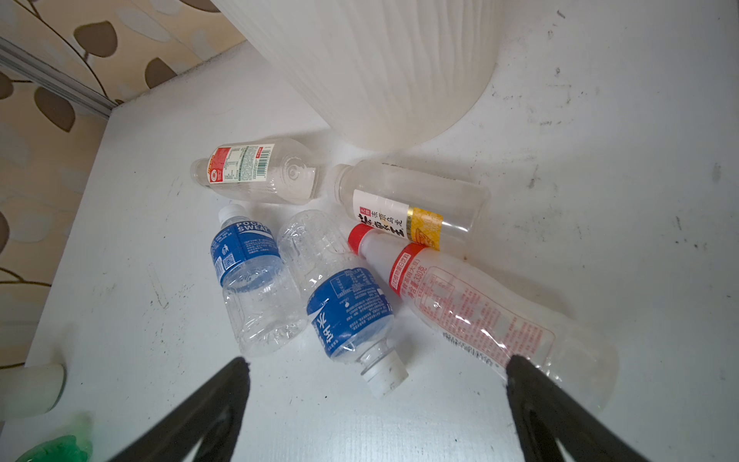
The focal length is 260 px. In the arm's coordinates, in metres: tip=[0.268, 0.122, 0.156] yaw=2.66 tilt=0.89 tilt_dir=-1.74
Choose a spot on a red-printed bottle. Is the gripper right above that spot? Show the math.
Red-printed bottle: at (481, 316)
Going straight down, the gripper lands at: (435, 346)
Gap right in the picture ≈ 0.039 m
Gap up in the picture ≈ 0.019 m
Picture right, in the arm's axes = (cos(yaw), sin(yaw)) = (cos(2.66), sin(2.66)) = (-0.886, 0.463)
Picture up, in the arm's axes = (-sin(yaw), cos(yaw)) = (-0.463, -0.886)
Move = gap right · picture right + gap up · picture up = 0.039 · (-0.886, 0.463) + 0.019 · (-0.463, -0.886) = (-0.043, 0.001) m
New position = tip + move = (0.268, 0.122) + (-0.043, 0.001) = (0.225, 0.123) m
Length of the move = √((-0.043)² + 0.001²) = 0.043 m
Lined up (within 0.02 m)? 0.043 ≥ 0.02, so no
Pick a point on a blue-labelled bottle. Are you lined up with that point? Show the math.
Blue-labelled bottle: at (350, 312)
Going straight down, the gripper lands at: (435, 346)
Gap right in the picture ≈ -0.053 m
Gap up in the picture ≈ 0.024 m
Picture right, in the arm's axes = (cos(yaw), sin(yaw)) = (cos(2.66), sin(2.66)) = (-0.886, 0.463)
Picture up, in the arm's axes = (-sin(yaw), cos(yaw)) = (-0.463, -0.886)
Move = gap right · picture right + gap up · picture up = -0.053 · (-0.886, 0.463) + 0.024 · (-0.463, -0.886) = (0.036, -0.046) m
New position = tip + move = (0.268, 0.122) + (0.036, -0.046) = (0.304, 0.076) m
Length of the move = √(0.036² + (-0.046)²) = 0.058 m
Lined up (within 0.02 m)? 0.058 ≥ 0.02, so no
